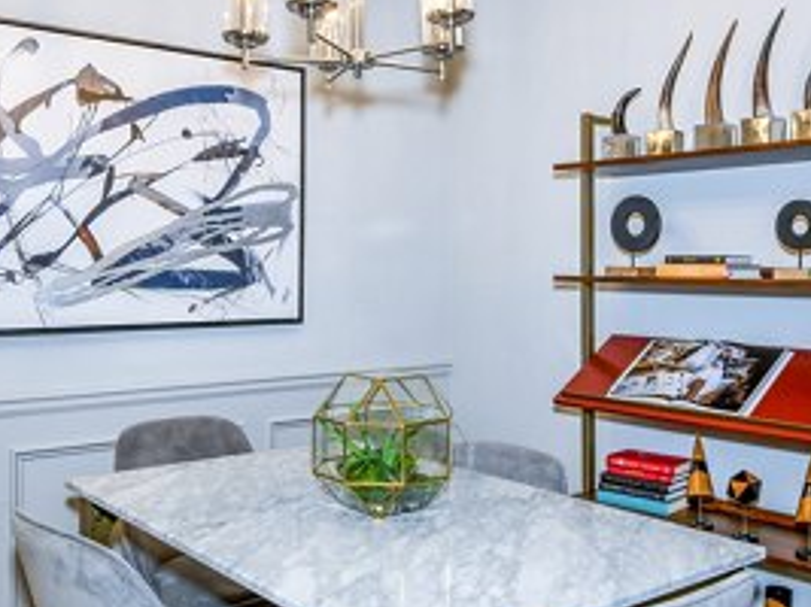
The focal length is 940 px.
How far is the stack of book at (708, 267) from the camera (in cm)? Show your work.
Endpoints: (655, 266), (762, 268)
Real span ≈ 30.1 cm
Apparent span = sqrt((762 - 655)^2 + (268 - 266)^2) = 107 px
Distance from the camera = focal length * real span / apparent span = 940 * 30.1 / 107 = 264.4 cm
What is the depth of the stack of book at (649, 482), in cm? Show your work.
Endpoints: (597, 482), (688, 482)
Real span ≈ 26.7 cm
Apparent span = 688 - 597 = 91 px
Distance from the camera = focal length * real span / apparent span = 940 * 26.7 / 91 = 275.8 cm
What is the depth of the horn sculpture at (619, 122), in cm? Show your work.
Endpoints: (629, 88), (628, 157)
Real span ≈ 21.7 cm
Apparent span = sqrt((629 - 628)^2 + (157 - 88)^2) = 69 px
Distance from the camera = focal length * real span / apparent span = 940 * 21.7 / 69 = 295.6 cm
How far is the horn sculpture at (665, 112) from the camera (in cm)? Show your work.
Endpoints: (687, 33), (674, 153)
Real span ≈ 36.4 cm
Apparent span = sqrt((687 - 674)^2 + (153 - 33)^2) = 121 px
Distance from the camera = focal length * real span / apparent span = 940 * 36.4 / 121 = 282.8 cm
